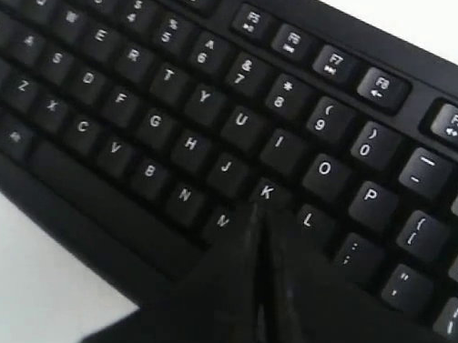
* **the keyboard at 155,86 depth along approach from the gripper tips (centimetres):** 8.5
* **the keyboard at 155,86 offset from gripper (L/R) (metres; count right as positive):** -0.044
